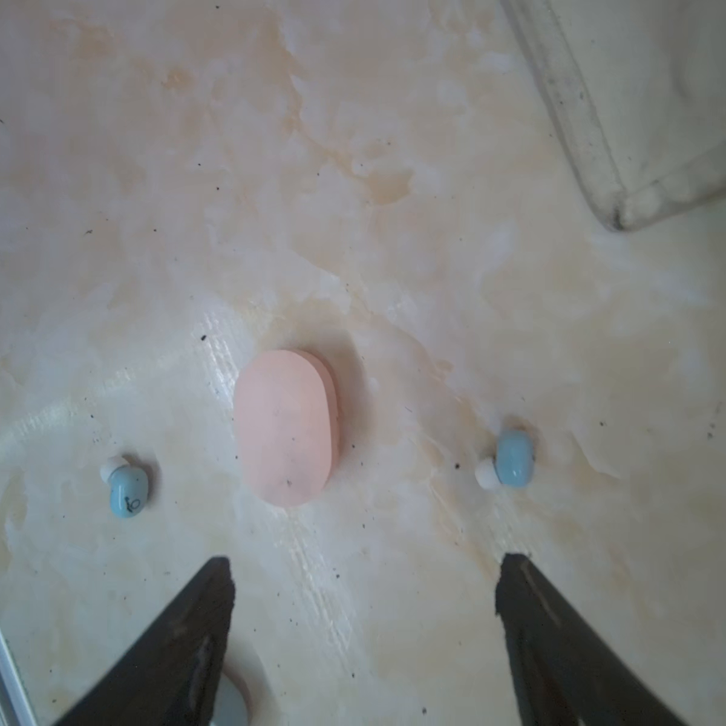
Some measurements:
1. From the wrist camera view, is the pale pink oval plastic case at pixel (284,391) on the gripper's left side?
yes
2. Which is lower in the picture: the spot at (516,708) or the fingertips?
the spot at (516,708)
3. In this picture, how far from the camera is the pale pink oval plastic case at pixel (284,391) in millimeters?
164 mm
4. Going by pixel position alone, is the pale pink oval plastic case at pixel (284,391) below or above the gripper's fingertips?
above
